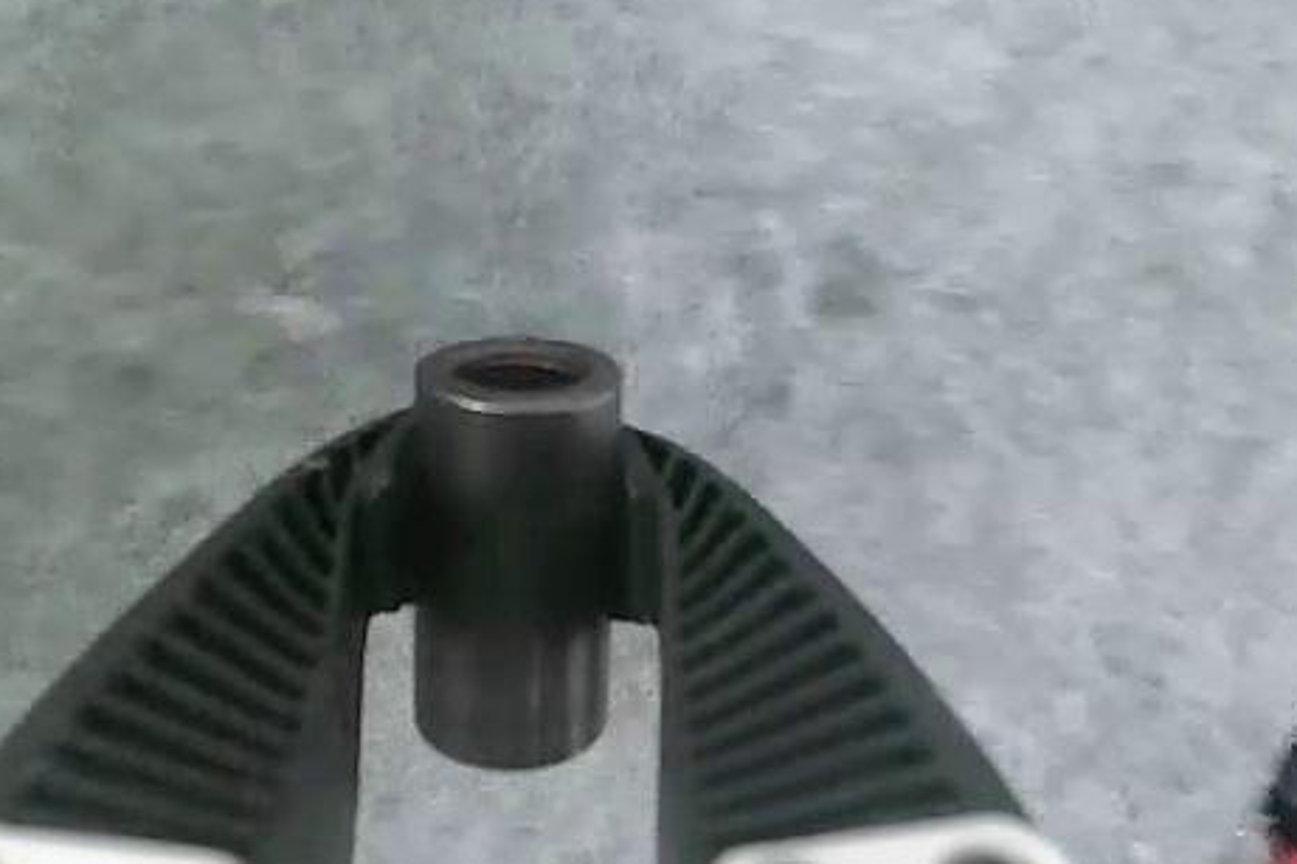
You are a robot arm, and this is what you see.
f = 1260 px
I need the width of the sleeve. Give it in mm. Format: JSON
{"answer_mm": 21}
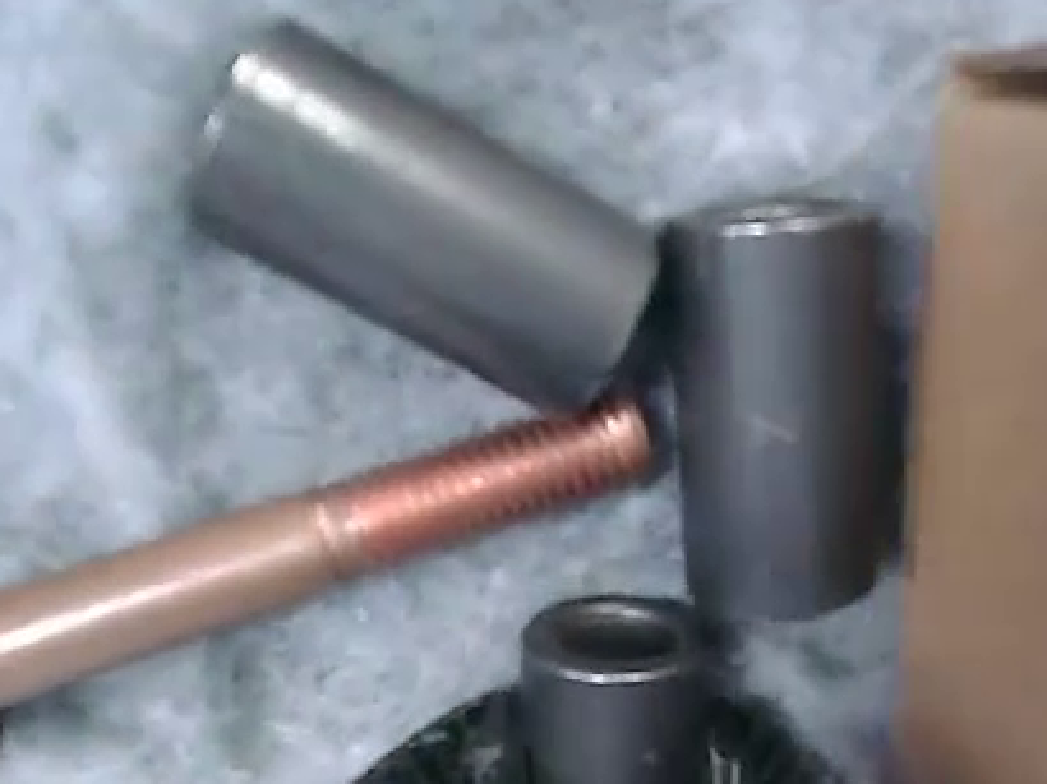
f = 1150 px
I need the width of the tilted sleeve at pixel (420, 215). Give it in mm. Format: JSON
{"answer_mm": 19}
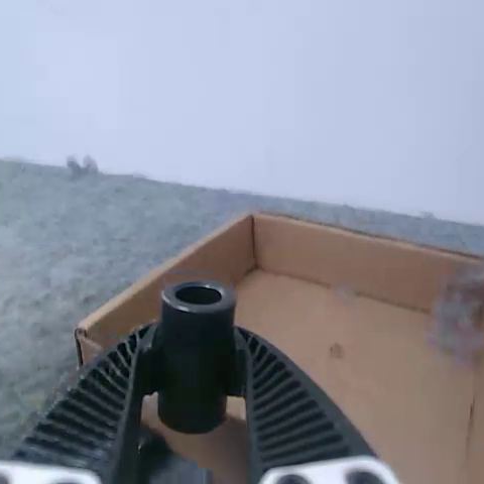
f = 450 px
I need the width of the black sleeve. Give it in mm. Format: JSON
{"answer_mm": 21}
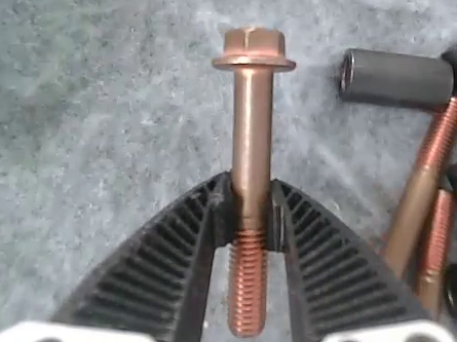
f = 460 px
I need the width of the sleeves. Give it in mm. Format: JSON
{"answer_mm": 19}
